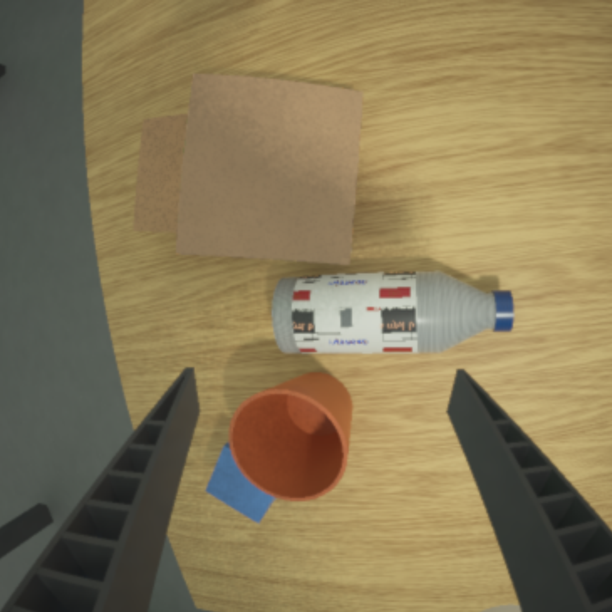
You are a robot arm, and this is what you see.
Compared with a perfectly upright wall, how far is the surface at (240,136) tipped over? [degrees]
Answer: Approximately 63 degrees.
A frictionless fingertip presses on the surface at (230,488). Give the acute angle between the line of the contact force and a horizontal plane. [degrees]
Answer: Approximately 90 degrees.
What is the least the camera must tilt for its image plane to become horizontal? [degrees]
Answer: Approximately 18 degrees.
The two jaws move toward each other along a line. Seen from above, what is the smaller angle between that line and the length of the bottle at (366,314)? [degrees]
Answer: Approximately 5 degrees.
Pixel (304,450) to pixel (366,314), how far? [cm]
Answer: Approximately 13.7 cm.
